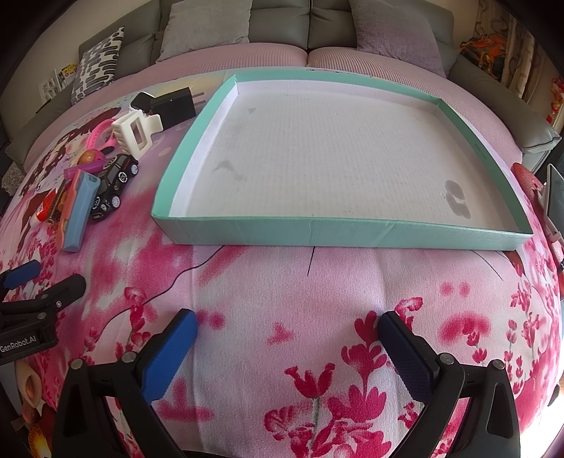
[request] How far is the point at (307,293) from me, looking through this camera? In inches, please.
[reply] About 4.4 in
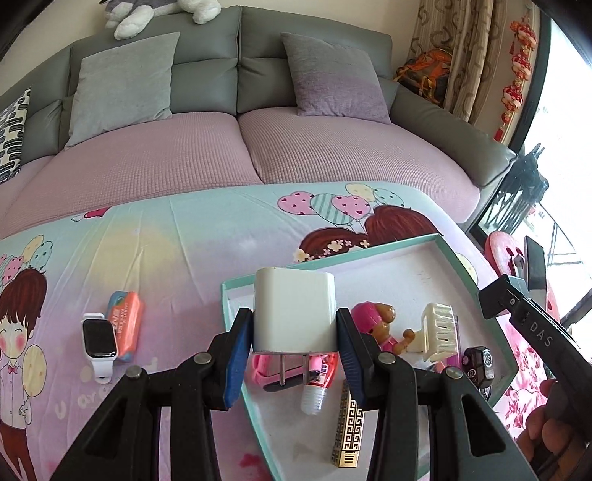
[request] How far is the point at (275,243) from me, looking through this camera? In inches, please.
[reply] About 11.1 in
